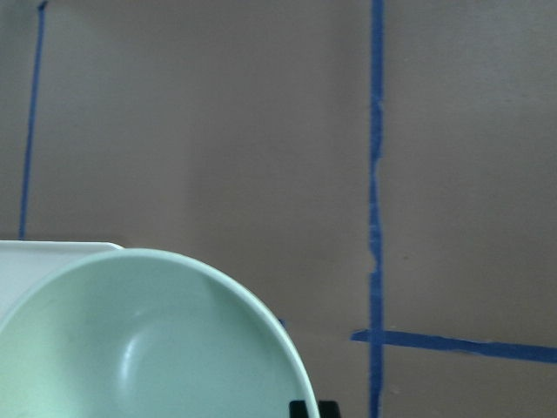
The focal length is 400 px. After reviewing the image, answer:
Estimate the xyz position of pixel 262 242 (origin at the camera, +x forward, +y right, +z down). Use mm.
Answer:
(341, -15, 30)

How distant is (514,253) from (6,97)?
1.882 feet

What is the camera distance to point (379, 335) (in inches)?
11.62

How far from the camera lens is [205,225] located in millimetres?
364

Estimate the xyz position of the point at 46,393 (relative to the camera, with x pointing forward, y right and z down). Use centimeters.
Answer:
(17.5, -10.2, 8.1)

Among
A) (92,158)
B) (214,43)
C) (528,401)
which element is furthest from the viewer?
(92,158)

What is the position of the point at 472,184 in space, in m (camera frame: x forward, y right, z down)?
(0.282, 0.135, -0.017)

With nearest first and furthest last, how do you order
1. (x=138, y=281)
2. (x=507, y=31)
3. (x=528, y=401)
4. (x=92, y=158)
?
(x=138, y=281) < (x=528, y=401) < (x=507, y=31) < (x=92, y=158)

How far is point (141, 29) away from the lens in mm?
422

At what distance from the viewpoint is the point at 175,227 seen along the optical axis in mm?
377

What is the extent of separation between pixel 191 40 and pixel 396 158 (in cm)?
23.3

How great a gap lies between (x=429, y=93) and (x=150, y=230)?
0.27 meters

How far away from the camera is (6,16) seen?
51.8 centimetres

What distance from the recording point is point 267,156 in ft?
1.14

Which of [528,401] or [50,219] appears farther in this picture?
[50,219]

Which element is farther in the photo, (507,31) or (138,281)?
(507,31)

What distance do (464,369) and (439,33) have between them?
242 millimetres

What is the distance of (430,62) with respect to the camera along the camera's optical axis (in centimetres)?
30.3

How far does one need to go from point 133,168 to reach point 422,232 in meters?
0.28

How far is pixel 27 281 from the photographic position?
0.44m

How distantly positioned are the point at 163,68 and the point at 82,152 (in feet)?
0.43

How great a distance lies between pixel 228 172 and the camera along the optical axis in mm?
361

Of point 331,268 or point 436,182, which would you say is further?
point 331,268
